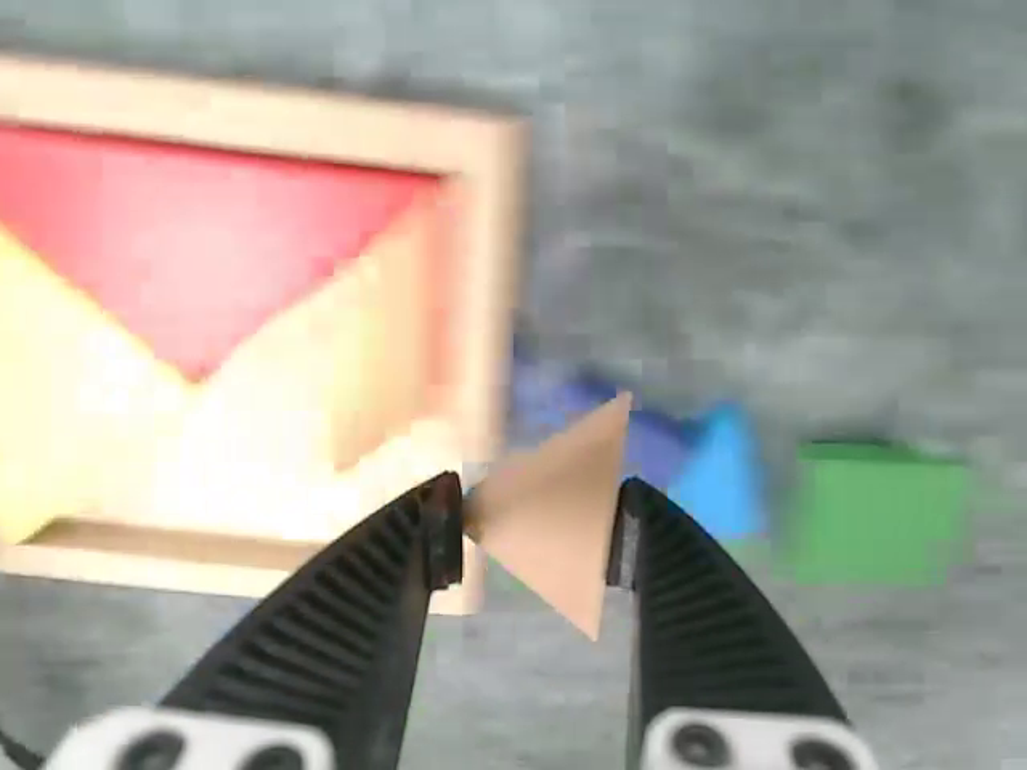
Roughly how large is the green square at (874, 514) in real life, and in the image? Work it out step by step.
Actual size ~ 4.2 cm
Opposite edges: (794, 511), (963, 519)
Size in the image = sqrt((963 - 794)**2 + (519 - 511)**2) = 169 px
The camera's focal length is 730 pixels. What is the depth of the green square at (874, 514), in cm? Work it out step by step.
Distance from the camera = focal length * actual size / size in the image = 730 * 4.2 / 169 = 18.1 cm
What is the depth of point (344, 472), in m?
0.17
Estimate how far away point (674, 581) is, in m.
0.10
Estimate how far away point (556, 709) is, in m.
0.22
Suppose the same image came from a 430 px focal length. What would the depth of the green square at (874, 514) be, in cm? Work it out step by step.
Distance from the camera = focal length * actual size / size in the image = 430 * 4.2 / 169 = 10.7 cm
